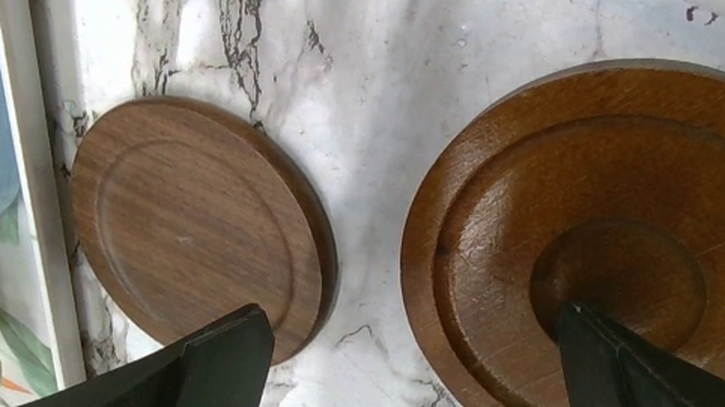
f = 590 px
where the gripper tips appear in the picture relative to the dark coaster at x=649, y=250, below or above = below
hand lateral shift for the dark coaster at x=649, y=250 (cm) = 5.5 to the right
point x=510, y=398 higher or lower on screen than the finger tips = lower
